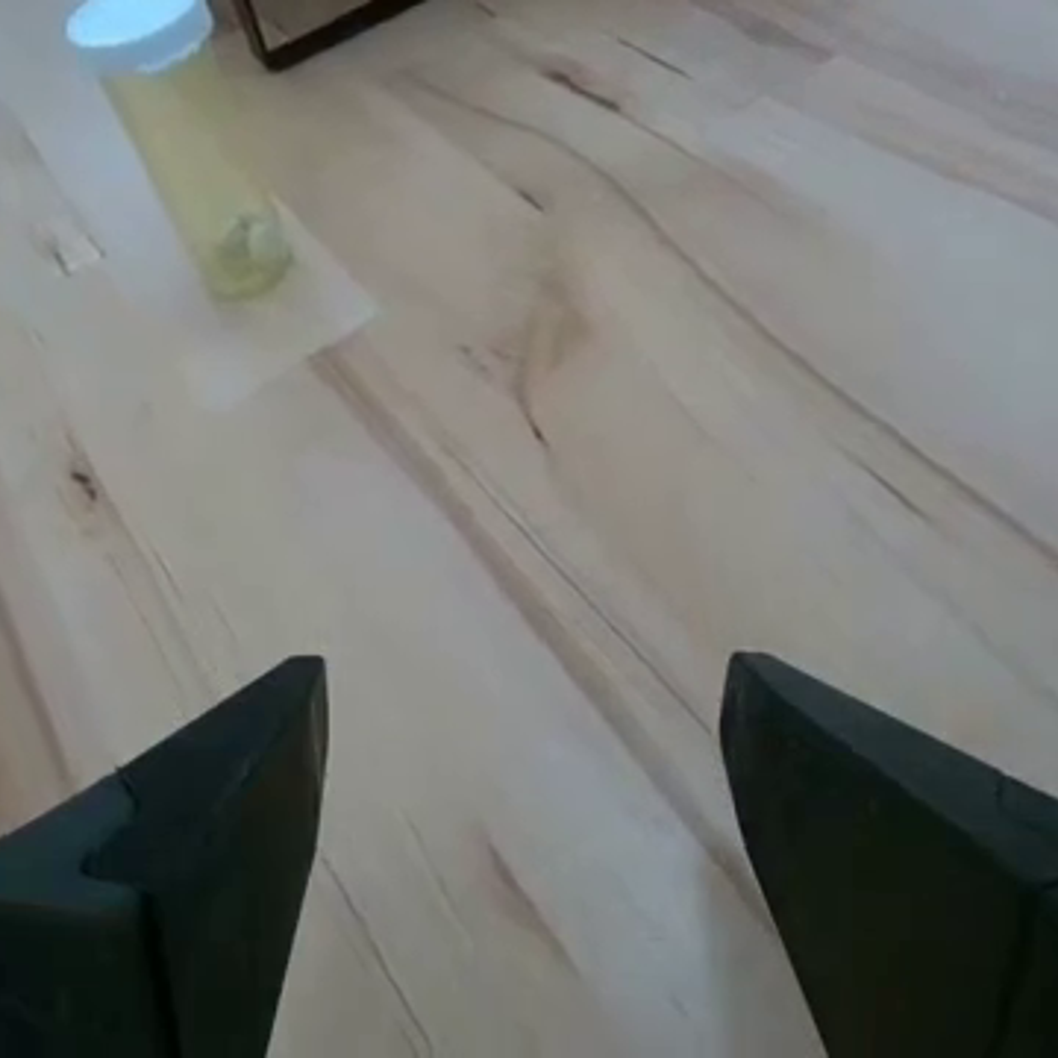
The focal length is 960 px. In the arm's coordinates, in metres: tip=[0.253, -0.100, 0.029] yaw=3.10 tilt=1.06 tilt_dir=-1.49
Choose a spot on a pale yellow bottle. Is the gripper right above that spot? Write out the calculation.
Pale yellow bottle: pixel (183, 86)
Spot straight below the gripper: (562, 819)
Gap right in the image ≈ -0.055 m
Gap up in the image ≈ 0.125 m
Image right, in the arm's axes = (cos(yaw), sin(yaw)) = (cos(3.10), sin(3.10)) = (-0.999, 0.042)
Image up, in the arm's axes = (-sin(yaw), cos(yaw)) = (-0.042, -0.999)
Move = gap right * image right + gap up * image up = -0.055 * (-0.999, 0.042) + 0.125 * (-0.042, -0.999) = (0.050, -0.127) m
New position = tip + move = (0.253, -0.100) + (0.050, -0.127) = (0.303, -0.227) m
Length of the move = sqrt(0.050^2 + (-0.127)^2) = 0.136 m
Lined up (within 0.02 m)? 0.136 >= 0.02, so no
